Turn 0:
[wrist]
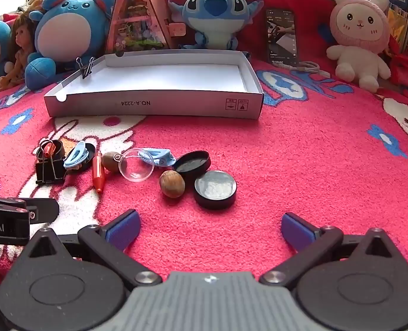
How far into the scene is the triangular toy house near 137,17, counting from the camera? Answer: 408 millimetres
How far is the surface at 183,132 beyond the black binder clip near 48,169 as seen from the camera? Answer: 66 millimetres
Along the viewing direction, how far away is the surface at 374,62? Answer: 365 millimetres
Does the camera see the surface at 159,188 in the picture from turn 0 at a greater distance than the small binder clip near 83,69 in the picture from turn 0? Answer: no
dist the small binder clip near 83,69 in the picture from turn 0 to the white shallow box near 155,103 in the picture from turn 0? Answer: 212 millimetres
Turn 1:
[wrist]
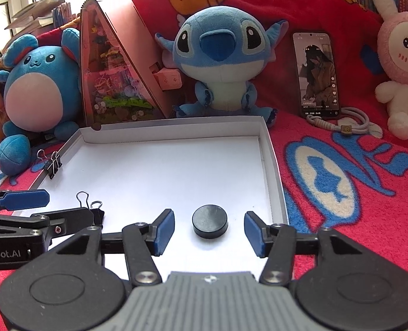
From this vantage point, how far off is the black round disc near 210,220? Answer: 198 millimetres
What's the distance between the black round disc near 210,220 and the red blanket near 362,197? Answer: 170 millimetres
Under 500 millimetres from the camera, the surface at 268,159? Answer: yes
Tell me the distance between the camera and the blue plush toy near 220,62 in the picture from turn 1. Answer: 271 millimetres
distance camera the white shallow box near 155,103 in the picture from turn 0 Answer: 249 millimetres
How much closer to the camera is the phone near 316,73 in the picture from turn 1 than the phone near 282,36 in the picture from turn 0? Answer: 129 millimetres
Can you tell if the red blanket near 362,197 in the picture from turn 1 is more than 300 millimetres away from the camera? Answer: no
